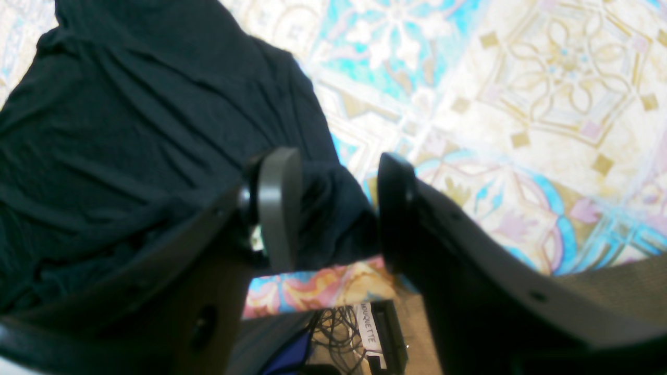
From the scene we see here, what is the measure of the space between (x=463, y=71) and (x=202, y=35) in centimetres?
18.6

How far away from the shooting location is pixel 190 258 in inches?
2.50

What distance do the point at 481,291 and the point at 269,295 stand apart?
0.551 feet

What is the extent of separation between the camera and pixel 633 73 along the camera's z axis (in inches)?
4.87

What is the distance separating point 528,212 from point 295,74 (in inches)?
6.09

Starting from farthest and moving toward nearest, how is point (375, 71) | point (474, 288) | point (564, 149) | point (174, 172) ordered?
point (174, 172) > point (375, 71) > point (564, 149) > point (474, 288)

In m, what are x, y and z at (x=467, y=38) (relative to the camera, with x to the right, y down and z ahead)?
(0.070, -0.078, 0.149)

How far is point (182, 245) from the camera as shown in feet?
0.224

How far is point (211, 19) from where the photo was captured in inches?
8.32

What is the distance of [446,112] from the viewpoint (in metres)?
0.153

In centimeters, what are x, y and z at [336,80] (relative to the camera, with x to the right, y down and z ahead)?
(0.2, -6.7, 17.8)

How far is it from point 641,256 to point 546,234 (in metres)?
0.037

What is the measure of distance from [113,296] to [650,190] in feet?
0.632

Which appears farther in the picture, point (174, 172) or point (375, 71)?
point (174, 172)

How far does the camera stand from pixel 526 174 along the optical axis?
140 mm

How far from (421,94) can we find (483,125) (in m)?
0.036

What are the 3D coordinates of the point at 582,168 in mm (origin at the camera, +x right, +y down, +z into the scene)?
(115, -9, 131)

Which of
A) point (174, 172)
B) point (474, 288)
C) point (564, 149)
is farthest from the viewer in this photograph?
point (174, 172)

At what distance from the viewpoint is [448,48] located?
6.00 inches

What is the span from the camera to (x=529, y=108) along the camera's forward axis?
0.139 meters

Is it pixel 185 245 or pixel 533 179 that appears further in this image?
pixel 533 179

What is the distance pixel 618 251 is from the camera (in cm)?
12.7

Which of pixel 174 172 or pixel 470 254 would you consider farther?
pixel 174 172
